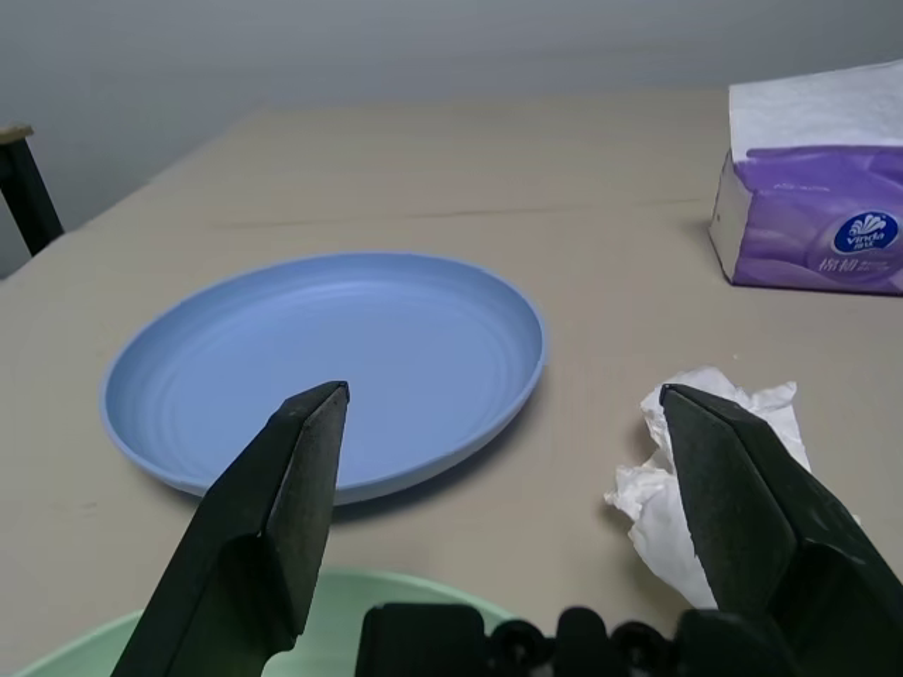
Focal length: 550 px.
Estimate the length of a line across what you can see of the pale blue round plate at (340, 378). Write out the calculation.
True size ~ 17.8 cm
Endpoints: (106, 378), (539, 378)
Size in the image = 539 - 106 = 433 px
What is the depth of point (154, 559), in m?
0.178
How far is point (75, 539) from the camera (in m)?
0.186
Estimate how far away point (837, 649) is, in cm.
6.9
